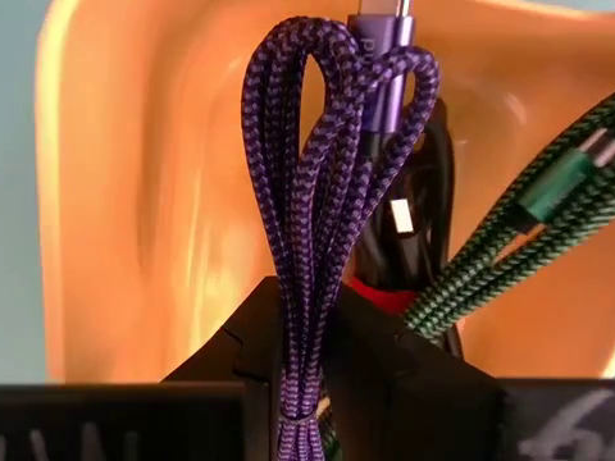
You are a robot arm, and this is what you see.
the point at (269,288) camera range (centimeters) = 9.5
camera-to-point at (577,138) distance (centimeters) = 9.7
the point at (264,176) vs the point at (172,297) nearer = point at (264,176)
